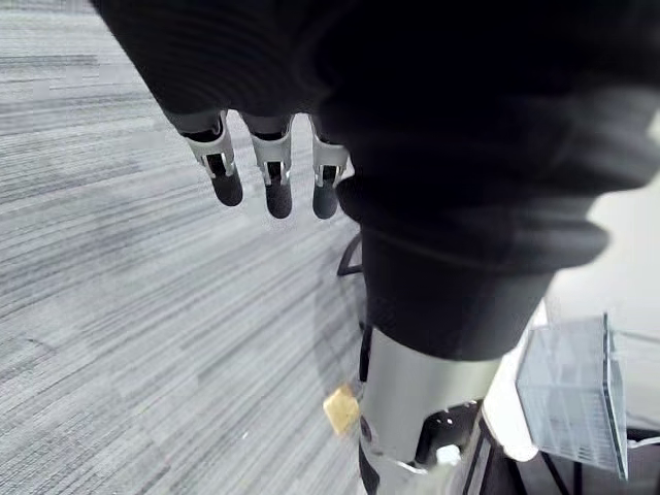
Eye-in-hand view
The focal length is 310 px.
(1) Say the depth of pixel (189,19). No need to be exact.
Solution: 6 centimetres
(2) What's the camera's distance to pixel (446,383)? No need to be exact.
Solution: 7 centimetres
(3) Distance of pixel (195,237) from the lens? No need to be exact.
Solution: 64 centimetres
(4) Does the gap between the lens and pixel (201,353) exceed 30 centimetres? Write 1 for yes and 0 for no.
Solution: 1
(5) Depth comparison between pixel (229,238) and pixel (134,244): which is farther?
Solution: pixel (229,238)
